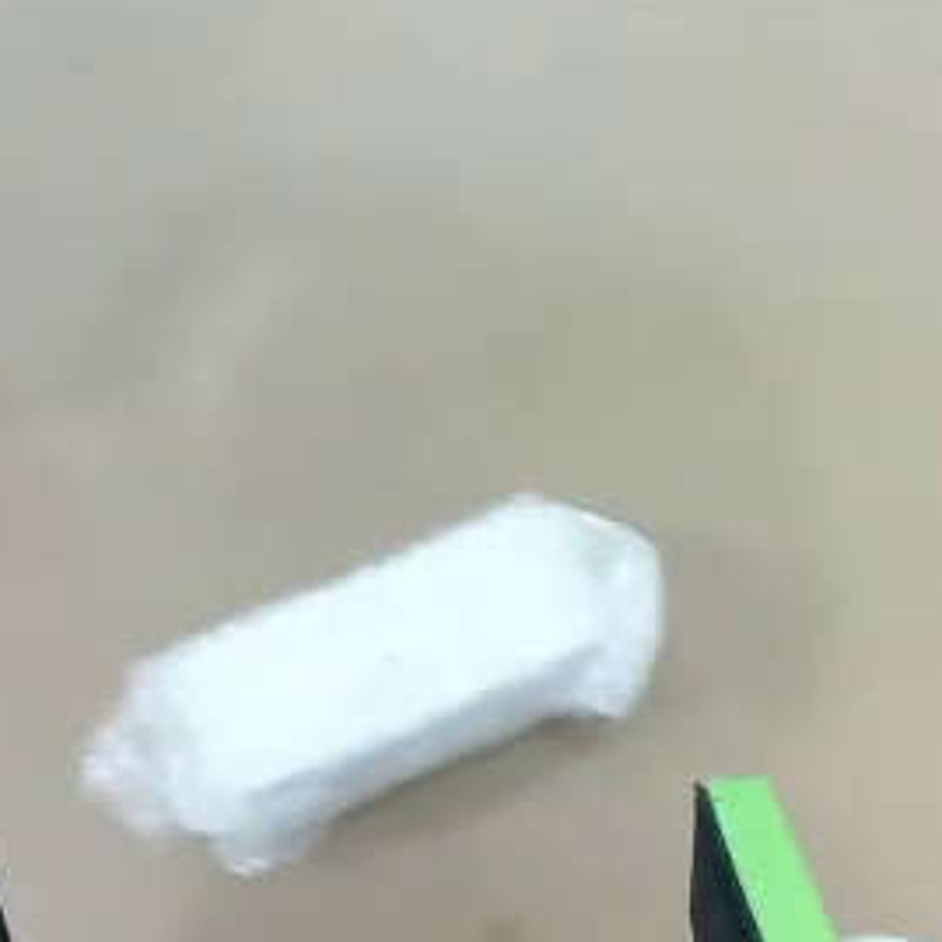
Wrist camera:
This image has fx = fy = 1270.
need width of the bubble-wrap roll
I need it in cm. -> 6.8 cm
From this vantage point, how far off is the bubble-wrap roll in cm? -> 37.5 cm
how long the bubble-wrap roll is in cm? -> 17.8 cm
